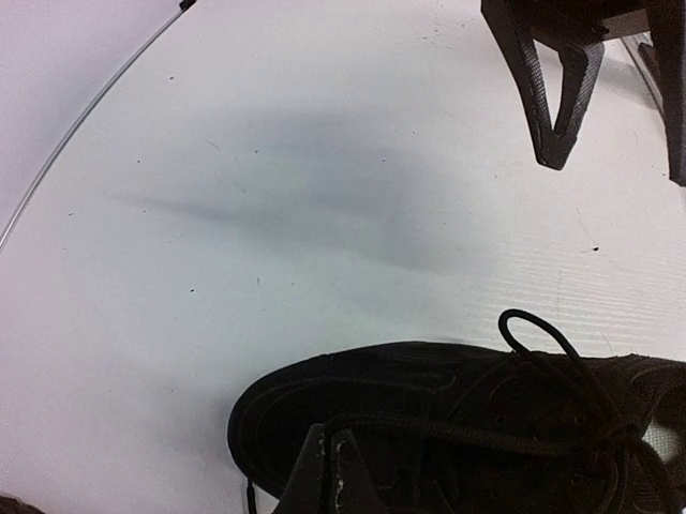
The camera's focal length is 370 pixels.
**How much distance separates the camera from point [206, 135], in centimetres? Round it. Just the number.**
33

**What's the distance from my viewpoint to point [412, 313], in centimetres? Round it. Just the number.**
22

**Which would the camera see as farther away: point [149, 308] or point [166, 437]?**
point [149, 308]

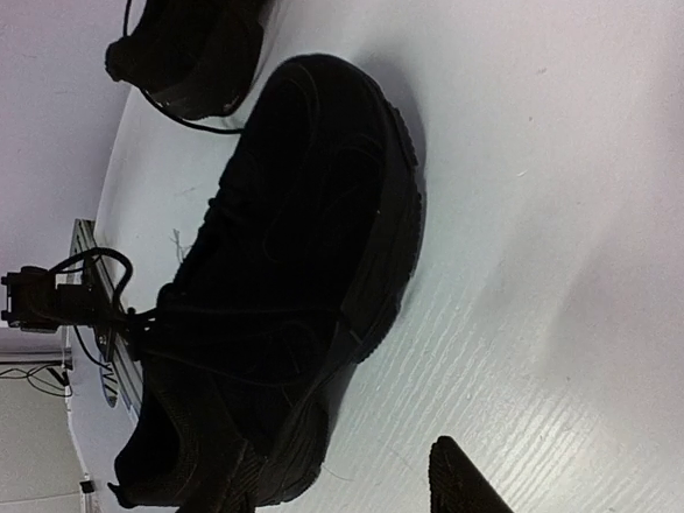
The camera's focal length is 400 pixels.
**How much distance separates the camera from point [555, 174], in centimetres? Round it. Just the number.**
15

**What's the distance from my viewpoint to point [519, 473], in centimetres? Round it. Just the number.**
15

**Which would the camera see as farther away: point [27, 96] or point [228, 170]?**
point [27, 96]

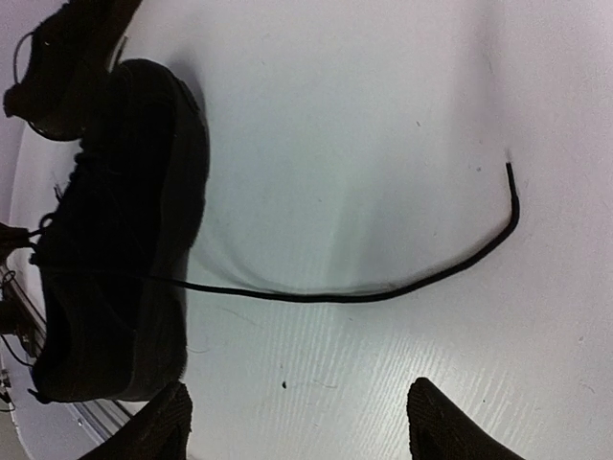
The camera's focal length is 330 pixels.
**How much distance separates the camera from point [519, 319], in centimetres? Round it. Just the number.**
14

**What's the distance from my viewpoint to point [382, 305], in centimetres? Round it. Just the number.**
18

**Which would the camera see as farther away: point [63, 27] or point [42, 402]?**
point [63, 27]

